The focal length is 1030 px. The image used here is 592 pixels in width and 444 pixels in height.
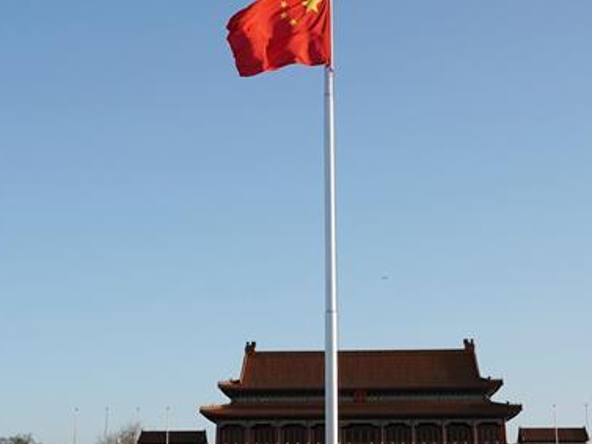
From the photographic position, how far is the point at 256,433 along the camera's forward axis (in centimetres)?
7367

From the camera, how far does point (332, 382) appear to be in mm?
23743

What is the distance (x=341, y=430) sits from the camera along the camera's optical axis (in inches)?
2827

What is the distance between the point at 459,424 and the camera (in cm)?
7275

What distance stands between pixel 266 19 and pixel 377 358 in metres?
55.4

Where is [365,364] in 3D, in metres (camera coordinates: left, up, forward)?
(-5.08, -10.44, 75.91)

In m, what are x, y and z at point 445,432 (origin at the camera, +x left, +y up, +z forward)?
(-10.44, -14.67, 72.54)

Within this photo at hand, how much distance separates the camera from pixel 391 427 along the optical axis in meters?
72.8

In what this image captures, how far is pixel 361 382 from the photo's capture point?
7440cm

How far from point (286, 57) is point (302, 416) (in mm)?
52757

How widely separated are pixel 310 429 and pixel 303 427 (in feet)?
1.68

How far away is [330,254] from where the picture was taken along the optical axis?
2424cm

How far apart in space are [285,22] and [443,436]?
53.5 metres

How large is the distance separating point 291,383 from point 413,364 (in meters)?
9.10

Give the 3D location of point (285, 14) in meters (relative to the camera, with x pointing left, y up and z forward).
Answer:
(0.25, 4.83, 23.75)

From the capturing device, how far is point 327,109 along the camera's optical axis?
81.4ft

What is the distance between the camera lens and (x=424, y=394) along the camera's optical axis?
73.9 m
